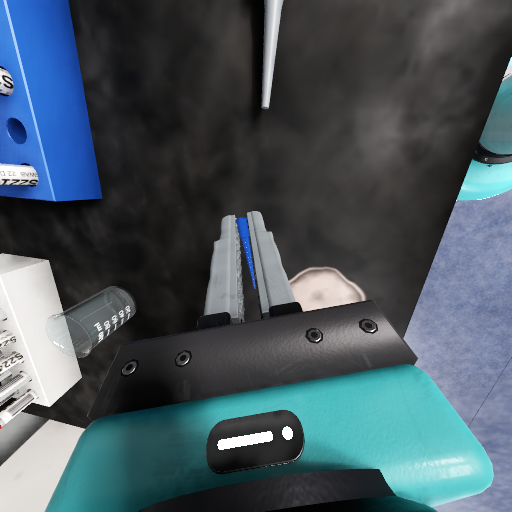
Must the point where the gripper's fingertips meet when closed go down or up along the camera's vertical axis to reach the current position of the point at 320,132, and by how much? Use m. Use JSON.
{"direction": "up", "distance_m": 0.080}

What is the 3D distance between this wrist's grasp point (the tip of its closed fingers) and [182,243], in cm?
10.0

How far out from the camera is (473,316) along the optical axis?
39.03 inches

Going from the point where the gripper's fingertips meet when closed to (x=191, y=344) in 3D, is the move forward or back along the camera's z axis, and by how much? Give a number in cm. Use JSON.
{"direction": "back", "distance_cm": 10.6}

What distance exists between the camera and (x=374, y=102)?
0.164m

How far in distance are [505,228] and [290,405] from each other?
132.3 centimetres

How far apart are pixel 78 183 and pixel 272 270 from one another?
228 millimetres

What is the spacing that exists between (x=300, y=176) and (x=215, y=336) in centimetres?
17.1

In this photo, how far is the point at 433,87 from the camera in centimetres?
15.6

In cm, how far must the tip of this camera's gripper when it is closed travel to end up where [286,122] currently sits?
9.8

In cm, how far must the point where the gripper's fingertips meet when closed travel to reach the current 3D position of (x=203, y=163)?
8.4

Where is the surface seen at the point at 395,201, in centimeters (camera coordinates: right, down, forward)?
(12.6, -4.9, 18.4)

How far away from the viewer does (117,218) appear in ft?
0.778

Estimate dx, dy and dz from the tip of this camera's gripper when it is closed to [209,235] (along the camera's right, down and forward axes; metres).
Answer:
(-0.040, 0.004, 0.059)

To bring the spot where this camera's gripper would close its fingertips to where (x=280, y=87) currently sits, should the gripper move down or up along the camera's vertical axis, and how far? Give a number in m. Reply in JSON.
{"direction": "up", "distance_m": 0.115}

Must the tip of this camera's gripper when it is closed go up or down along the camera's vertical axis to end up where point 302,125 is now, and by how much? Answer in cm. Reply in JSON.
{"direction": "up", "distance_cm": 8.6}

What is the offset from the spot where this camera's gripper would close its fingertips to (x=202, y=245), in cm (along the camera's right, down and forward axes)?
(-4.9, 1.5, 6.4)

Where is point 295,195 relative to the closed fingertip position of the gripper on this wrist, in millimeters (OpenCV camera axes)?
(49, -31, 31)

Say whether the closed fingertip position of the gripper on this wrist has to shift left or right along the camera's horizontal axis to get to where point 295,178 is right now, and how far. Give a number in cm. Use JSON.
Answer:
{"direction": "right", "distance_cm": 4.8}

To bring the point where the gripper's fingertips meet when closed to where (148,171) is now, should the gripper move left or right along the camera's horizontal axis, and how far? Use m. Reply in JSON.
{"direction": "left", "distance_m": 0.101}
